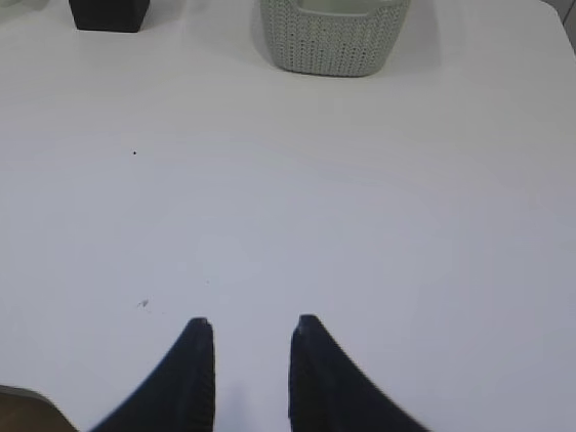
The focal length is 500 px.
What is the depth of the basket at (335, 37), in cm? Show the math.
Physical size ~ 13.1 cm
Edges: (265, 38), (397, 38)
Size in pixels = 397 - 265 = 132 px
Depth = focal length * physical size / size in pixels = 500 * 13.1 / 132 = 49.6 cm
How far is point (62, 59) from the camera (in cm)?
55.2
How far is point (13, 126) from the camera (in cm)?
48.5
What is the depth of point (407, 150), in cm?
46.7
